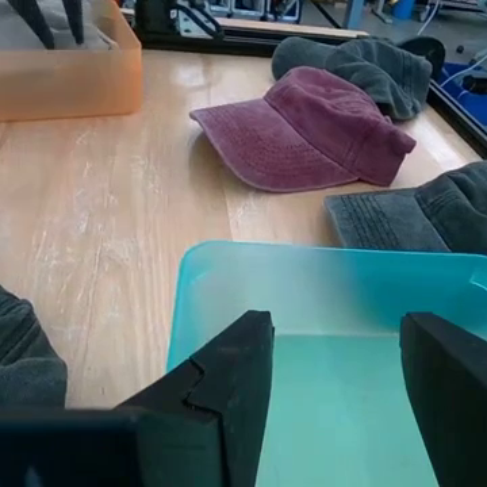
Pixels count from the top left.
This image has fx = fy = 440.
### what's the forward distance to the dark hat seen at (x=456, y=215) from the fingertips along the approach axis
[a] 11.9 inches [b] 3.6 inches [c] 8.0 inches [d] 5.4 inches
c

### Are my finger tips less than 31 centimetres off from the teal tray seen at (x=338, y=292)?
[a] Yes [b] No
a

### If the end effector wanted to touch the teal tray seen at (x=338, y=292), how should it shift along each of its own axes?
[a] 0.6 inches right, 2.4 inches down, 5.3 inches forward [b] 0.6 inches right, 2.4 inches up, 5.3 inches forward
a

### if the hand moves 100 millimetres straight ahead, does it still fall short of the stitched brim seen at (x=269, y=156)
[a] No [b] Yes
b

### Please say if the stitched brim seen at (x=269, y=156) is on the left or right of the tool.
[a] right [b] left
b

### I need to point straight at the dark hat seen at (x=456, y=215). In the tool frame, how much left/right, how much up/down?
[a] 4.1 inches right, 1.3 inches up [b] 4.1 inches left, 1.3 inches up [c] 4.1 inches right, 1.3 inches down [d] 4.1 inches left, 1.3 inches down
c

